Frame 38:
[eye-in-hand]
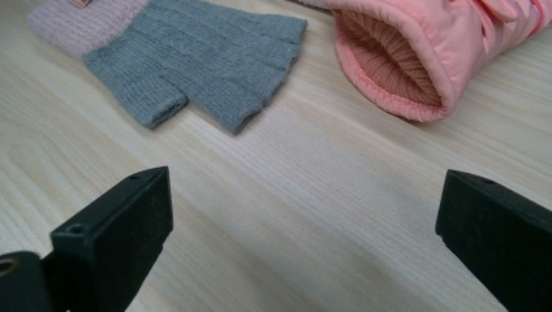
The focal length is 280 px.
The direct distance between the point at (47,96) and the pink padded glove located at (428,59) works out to two hundred seven millimetres.
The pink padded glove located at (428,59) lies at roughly one hundred twenty-three millimetres from the camera.
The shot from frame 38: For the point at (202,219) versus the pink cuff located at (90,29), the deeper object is the pink cuff located at (90,29).
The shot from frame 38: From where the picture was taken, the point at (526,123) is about one hundred fifty-two millimetres away.
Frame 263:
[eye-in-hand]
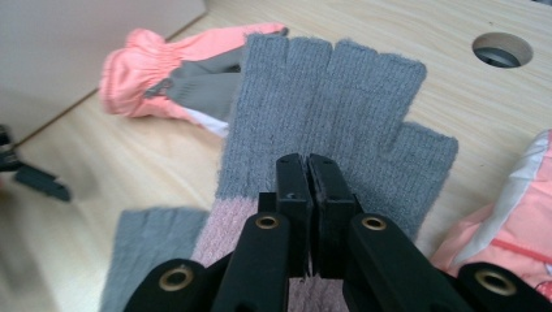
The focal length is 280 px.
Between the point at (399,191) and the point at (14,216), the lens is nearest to the point at (399,191).
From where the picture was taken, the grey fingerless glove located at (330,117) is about one hundred twenty-seven millimetres away.
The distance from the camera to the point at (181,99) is two hundred forty-five millimetres.
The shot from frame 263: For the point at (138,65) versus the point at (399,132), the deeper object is the point at (138,65).
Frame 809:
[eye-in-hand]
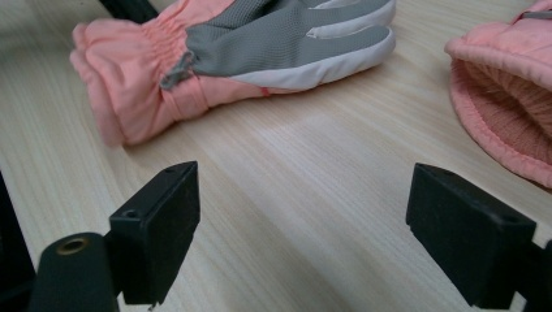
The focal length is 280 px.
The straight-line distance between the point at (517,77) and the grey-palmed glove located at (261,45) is one hundred thirty millimetres.
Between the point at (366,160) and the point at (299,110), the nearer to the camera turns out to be the point at (366,160).
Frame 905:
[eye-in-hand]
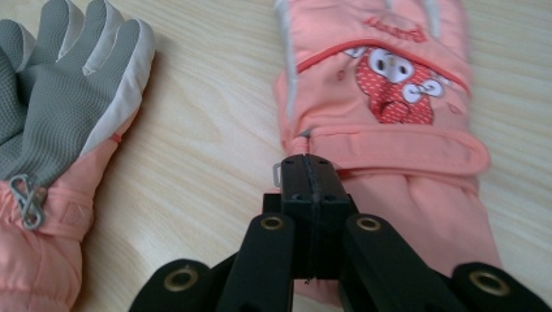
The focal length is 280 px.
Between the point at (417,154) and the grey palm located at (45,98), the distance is one hundred ninety-four millimetres.
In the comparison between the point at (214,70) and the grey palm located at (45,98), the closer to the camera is the grey palm located at (45,98).
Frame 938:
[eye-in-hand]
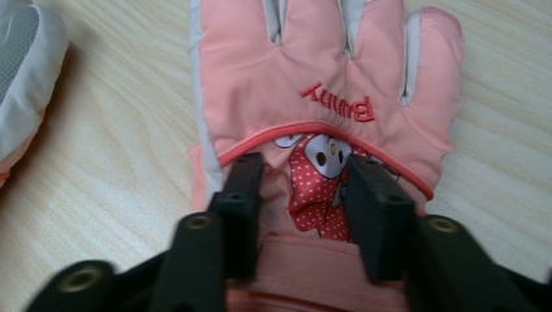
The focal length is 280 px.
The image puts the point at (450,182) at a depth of one hundred seventeen millimetres.
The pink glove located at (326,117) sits ninety-seven millimetres from the camera.
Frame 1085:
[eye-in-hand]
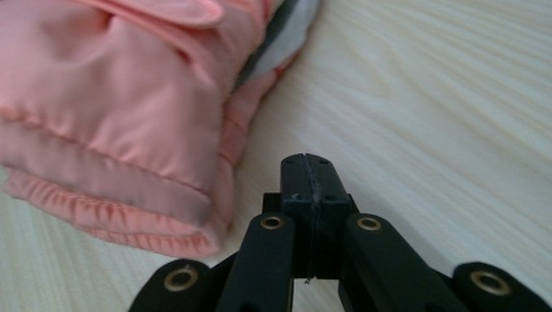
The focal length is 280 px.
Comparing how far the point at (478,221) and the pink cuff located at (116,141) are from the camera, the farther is the point at (478,221).
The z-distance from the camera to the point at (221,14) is ninety-nine millimetres.
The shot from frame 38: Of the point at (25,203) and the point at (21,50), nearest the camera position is the point at (25,203).
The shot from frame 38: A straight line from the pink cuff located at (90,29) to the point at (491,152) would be two hundred fifty-nine millimetres long.
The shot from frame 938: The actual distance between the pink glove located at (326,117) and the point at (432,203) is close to fifty-five millimetres.
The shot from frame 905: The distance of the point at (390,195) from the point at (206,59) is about one hundred fifty-two millimetres.
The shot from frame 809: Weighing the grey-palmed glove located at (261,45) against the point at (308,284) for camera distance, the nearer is the point at (308,284).
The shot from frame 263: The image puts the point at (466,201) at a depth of two hundred one millimetres.
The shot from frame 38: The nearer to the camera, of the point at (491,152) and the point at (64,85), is the point at (491,152).
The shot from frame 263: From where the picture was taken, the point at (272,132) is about one hundred thirty-seven millimetres away.
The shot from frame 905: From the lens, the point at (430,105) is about one hundred thirty-nine millimetres away.
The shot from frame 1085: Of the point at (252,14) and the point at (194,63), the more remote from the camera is the point at (252,14).
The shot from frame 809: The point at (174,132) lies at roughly one hundred eighty-five millimetres from the camera.
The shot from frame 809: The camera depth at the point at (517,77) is one hundred twenty-four millimetres.
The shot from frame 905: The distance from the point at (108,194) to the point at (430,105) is one hundred eighty-four millimetres.
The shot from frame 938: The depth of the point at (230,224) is sixty-nine millimetres.
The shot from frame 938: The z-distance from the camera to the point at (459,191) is one hundred sixteen millimetres.
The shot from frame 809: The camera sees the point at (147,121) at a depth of one hundred seventy-one millimetres.
